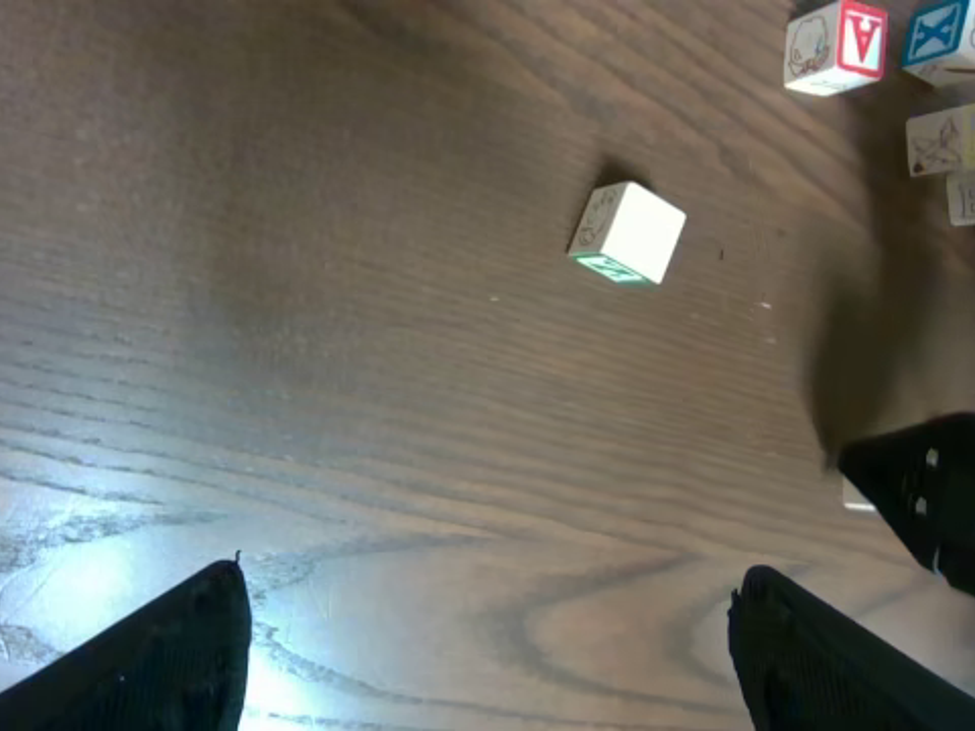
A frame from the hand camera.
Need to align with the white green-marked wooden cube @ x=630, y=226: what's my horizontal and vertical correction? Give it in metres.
right 0.053; up 0.009
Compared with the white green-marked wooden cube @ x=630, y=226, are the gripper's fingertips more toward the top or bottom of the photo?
bottom
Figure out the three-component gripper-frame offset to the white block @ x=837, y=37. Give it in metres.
right 0.150; up 0.076; forward 0.248
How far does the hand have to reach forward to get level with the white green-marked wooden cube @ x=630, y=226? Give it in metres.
0.179
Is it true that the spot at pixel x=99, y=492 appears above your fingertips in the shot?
yes
